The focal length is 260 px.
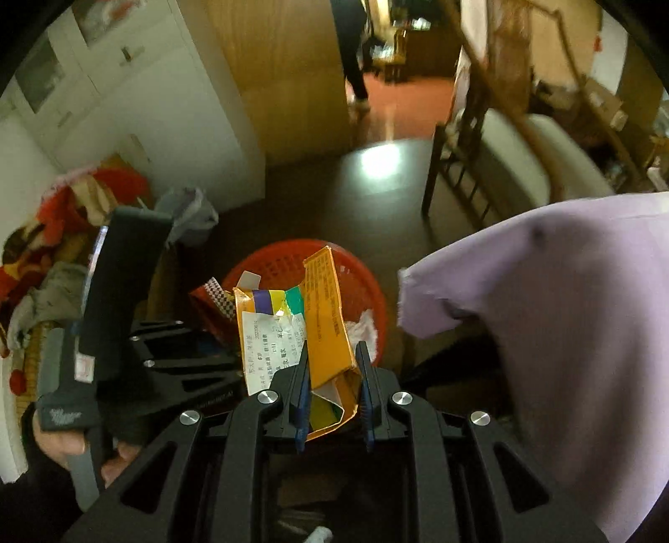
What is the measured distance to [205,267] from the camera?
1.024m

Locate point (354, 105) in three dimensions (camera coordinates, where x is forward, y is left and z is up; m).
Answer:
(1.791, -0.157, 1.524)

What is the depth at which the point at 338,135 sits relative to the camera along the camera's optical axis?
51.41 inches

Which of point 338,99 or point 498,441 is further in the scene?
point 338,99

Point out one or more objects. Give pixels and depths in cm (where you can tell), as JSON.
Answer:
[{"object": "lilac tablecloth", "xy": [564, 326]}, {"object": "flattened orange box", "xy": [324, 317], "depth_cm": 11.4}, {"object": "red basket", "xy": [359, 272], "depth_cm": 29.0}]

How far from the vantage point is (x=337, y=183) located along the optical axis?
1.173 meters

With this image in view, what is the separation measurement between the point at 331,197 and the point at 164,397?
113.7 cm

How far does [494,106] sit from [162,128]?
1.055 m

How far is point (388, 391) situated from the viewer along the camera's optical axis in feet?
0.273

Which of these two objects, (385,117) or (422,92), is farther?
(422,92)

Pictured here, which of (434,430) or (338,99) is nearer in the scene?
(434,430)

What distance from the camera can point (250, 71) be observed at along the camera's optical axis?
85.1cm

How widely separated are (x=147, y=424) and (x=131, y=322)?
4.3 cm

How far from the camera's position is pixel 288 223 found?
108.1cm

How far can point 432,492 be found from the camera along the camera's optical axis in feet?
0.130

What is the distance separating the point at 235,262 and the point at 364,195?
635 millimetres

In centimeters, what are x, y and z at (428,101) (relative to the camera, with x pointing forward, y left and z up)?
(174.8, -82.1, 163.0)

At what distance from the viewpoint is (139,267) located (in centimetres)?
8.1
